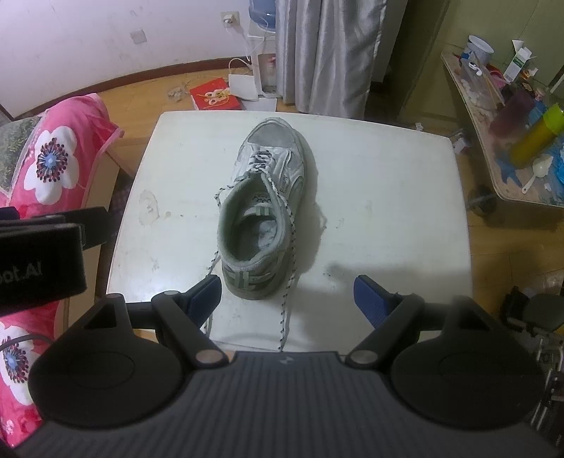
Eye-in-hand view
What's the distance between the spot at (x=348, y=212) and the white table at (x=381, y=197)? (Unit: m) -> Around 0.06 metres.
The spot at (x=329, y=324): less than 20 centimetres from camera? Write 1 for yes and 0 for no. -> 0
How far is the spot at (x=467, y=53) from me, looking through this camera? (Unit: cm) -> Around 55 centimetres.
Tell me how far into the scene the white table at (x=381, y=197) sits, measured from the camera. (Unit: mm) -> Around 393 millimetres.
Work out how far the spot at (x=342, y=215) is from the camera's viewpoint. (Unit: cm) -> Around 39 centimetres.
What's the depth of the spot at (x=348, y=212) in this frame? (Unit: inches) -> Around 15 inches.
